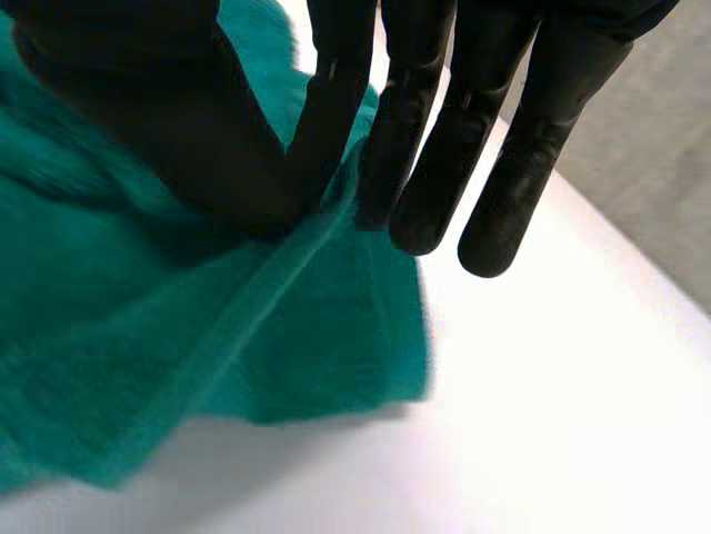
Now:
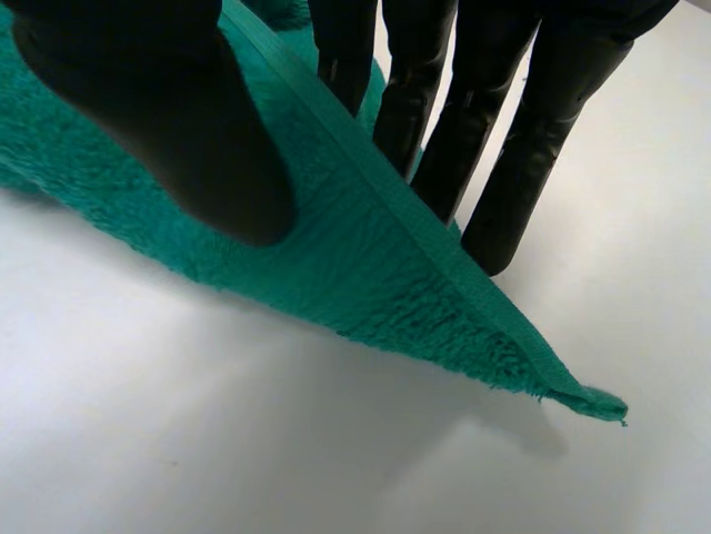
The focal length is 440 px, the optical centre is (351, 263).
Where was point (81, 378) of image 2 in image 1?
out of view
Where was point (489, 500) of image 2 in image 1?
out of view
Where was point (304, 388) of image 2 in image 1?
out of view
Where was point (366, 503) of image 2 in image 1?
out of view
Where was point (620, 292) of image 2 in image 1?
out of view
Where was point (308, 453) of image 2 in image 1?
out of view
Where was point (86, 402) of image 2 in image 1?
out of view
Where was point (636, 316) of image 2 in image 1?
out of view
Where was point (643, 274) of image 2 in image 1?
out of view
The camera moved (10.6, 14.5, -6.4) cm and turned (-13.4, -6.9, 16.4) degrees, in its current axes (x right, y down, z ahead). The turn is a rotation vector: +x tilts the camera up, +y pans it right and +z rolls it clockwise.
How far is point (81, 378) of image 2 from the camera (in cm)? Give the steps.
In image 1: out of view, so can't triangulate
Depth by eye ~ 13.3 cm
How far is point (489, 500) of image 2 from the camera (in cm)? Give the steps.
In image 1: out of view, so can't triangulate
Depth by eye ~ 13.3 cm
